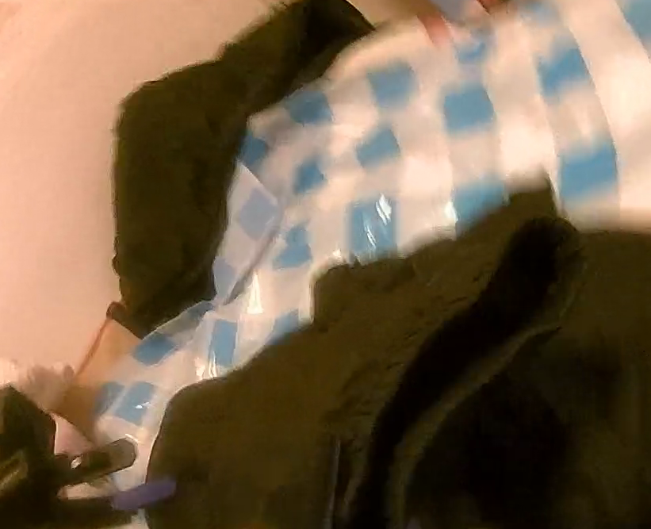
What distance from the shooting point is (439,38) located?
23.25 inches

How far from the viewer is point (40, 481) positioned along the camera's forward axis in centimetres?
28.5

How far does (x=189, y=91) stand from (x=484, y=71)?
1.737ft

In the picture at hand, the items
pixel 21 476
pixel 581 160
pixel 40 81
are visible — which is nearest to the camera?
pixel 21 476

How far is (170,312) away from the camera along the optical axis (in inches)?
29.62

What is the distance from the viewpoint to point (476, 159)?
45.1 centimetres

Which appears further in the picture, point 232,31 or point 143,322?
point 232,31

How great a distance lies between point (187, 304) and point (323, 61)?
0.434 meters

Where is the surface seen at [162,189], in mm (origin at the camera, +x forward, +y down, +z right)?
(764, -128, -269)

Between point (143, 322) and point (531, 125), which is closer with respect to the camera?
point (531, 125)

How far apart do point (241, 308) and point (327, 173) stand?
8.05 inches

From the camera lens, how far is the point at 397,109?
0.559m

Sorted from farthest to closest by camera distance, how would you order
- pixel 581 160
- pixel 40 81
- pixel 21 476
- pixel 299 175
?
1. pixel 40 81
2. pixel 299 175
3. pixel 581 160
4. pixel 21 476

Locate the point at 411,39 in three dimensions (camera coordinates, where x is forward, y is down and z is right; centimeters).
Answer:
(63.1, -32.3, 11.4)

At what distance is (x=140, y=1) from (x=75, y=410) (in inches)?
37.33

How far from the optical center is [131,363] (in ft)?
2.253

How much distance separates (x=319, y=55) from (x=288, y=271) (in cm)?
36.3

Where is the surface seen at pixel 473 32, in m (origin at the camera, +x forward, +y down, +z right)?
(0.539, -0.295, 0.176)

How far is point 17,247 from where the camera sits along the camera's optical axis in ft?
2.570

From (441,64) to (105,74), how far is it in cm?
76.8

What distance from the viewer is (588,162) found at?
0.350m

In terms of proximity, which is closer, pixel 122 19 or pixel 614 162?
pixel 614 162

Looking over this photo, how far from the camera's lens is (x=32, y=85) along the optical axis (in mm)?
850
